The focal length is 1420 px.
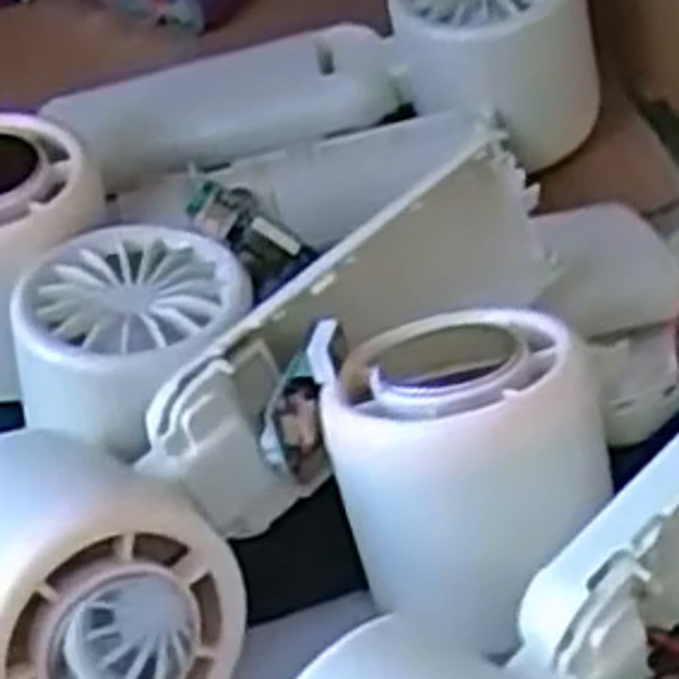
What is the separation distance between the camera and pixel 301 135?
40.3cm

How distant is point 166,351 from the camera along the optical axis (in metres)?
0.31

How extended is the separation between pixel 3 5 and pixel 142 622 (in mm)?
277

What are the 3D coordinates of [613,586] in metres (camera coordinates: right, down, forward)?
(0.047, 0.043, 0.248)

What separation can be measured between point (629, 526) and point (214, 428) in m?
0.09

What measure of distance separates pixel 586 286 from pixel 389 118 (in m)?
0.08

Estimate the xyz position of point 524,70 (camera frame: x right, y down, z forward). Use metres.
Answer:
(0.052, -0.075, 0.395)

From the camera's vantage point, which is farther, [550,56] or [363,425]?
[550,56]

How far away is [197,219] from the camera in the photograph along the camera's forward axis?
0.34 metres

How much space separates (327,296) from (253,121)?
0.391 feet

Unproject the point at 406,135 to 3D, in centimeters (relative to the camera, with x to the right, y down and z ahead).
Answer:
(1.9, -5.8, 40.1)

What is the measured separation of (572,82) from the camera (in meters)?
0.41

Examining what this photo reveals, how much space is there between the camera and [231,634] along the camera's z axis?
0.944 feet

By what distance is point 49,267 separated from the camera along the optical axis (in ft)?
1.08

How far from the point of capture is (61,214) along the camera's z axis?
1.129ft

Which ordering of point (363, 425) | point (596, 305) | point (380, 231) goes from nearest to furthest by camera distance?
1. point (363, 425)
2. point (380, 231)
3. point (596, 305)

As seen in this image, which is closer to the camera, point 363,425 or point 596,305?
point 363,425

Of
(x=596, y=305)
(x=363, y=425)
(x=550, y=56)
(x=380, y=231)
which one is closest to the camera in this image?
(x=363, y=425)

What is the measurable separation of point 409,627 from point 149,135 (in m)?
0.21

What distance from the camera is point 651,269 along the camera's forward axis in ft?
1.19

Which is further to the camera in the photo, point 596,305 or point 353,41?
point 353,41

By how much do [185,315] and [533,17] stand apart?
0.14m

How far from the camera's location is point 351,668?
0.801 ft
